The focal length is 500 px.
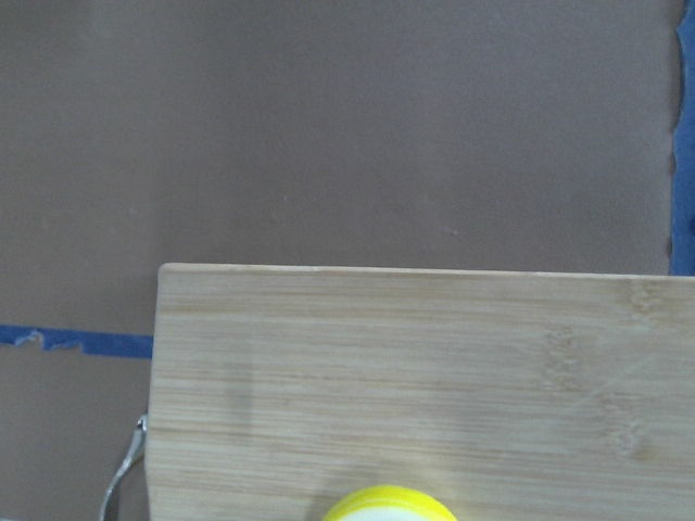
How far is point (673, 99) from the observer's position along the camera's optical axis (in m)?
0.201

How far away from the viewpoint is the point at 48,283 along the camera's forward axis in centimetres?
23.0

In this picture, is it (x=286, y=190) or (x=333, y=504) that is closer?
(x=333, y=504)

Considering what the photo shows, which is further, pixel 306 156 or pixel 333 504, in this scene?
pixel 306 156

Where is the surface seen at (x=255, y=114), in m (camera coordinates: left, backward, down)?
(0.041, -0.224, -0.064)

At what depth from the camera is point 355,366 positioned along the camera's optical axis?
19.8cm

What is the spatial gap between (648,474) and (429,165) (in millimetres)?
145

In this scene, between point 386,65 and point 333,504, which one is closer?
point 333,504

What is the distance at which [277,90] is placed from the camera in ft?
0.731

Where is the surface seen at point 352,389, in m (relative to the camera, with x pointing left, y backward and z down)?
(-0.001, -0.198, 0.051)

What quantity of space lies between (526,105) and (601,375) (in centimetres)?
11.2

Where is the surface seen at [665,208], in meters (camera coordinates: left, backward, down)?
(-0.127, -0.202, -0.020)

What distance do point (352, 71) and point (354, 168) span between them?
0.142 feet

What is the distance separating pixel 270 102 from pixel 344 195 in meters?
0.054

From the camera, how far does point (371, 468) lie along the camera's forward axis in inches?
7.70

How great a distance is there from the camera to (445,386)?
0.194m

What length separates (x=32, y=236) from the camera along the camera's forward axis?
0.233 meters

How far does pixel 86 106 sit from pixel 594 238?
0.767 ft

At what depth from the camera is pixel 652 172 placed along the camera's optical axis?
202 millimetres

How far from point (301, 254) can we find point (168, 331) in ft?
0.207

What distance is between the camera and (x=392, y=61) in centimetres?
21.7
